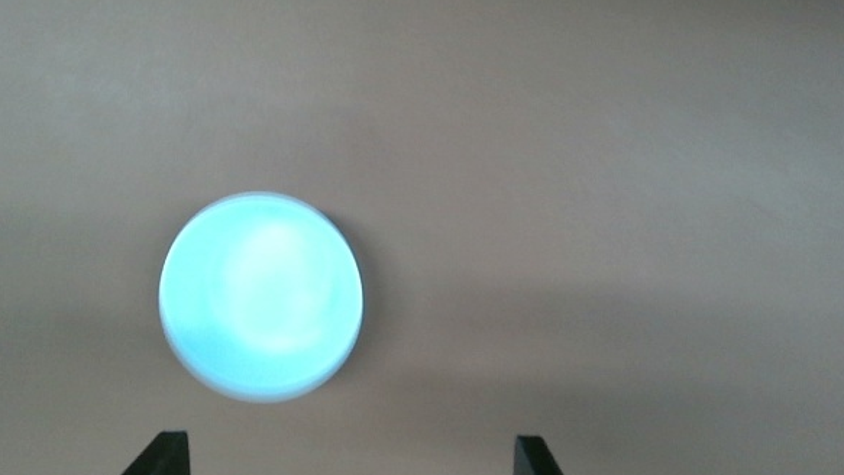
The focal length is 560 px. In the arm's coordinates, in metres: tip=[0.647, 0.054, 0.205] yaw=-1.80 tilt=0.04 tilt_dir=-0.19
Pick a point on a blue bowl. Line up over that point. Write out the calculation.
Blue bowl: pixel (261, 284)
Where the gripper would land: (376, 310)
Gap right in the image ~ -0.075 m
Gap up in the image ~ 0.018 m
Image right, in the arm's axes = (cos(yaw), sin(yaw)) = (cos(-1.80), sin(-1.80)) = (-0.227, -0.974)
Image up, in the arm's axes = (-sin(yaw), cos(yaw)) = (0.974, -0.227)
Move = gap right * image right + gap up * image up = -0.075 * (-0.227, -0.974) + 0.018 * (0.974, -0.227) = (0.035, 0.069) m
Target = tip + move = (0.647, 0.054) + (0.035, 0.069) = (0.682, 0.123) m
Length of the move = sqrt(0.035**2 + 0.069**2) = 0.077 m
Lined up before the move (within 0.02 m)? 0.077 >= 0.02, so no
